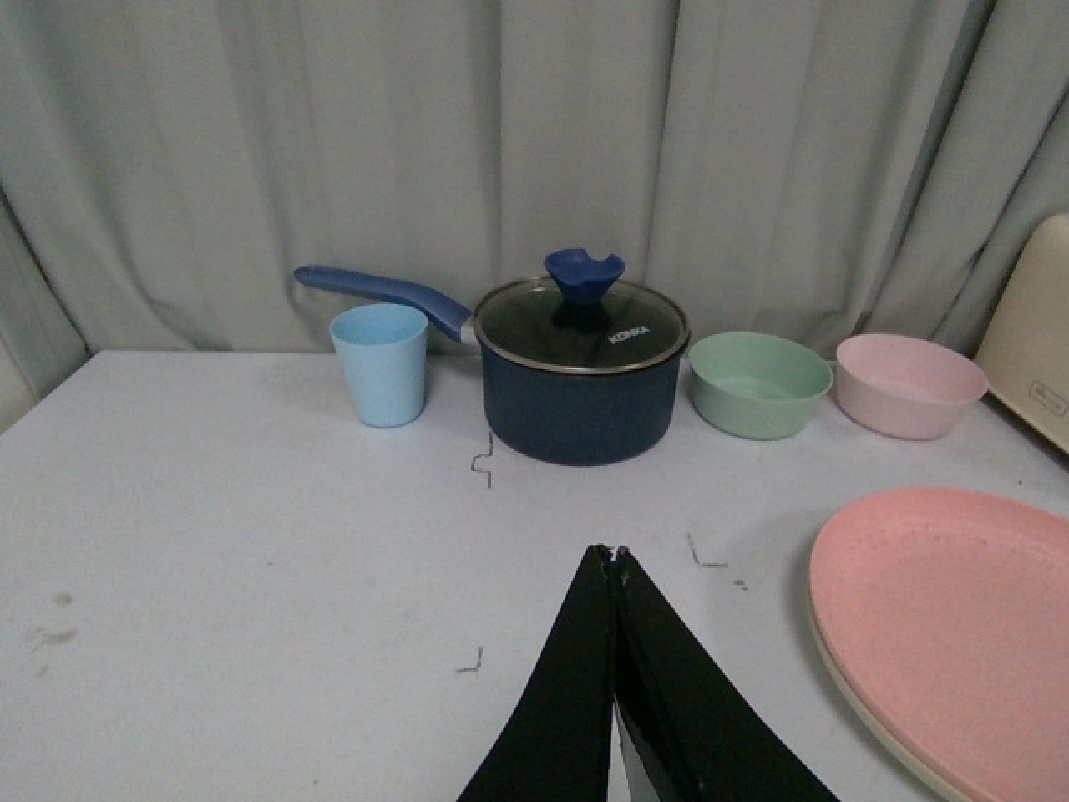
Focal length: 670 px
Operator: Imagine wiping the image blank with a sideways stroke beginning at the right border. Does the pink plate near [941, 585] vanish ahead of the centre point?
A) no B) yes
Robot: B
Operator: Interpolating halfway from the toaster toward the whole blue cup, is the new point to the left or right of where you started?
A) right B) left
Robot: B
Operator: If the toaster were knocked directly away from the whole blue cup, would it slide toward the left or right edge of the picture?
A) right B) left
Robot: A
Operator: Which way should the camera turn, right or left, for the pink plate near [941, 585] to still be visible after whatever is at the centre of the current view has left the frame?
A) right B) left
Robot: A
